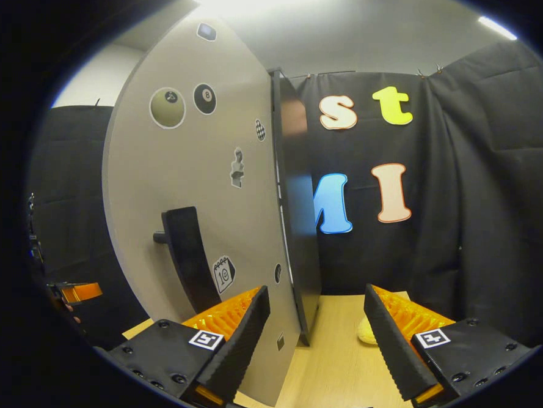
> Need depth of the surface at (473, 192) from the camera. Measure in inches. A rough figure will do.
18 inches
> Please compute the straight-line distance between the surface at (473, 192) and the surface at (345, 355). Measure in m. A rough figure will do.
0.85 meters
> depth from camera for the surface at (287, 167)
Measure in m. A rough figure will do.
0.44 meters
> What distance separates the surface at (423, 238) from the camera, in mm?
701 millimeters
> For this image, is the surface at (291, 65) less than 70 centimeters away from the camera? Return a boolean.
False
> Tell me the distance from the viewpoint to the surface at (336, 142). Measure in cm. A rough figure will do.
87 centimeters
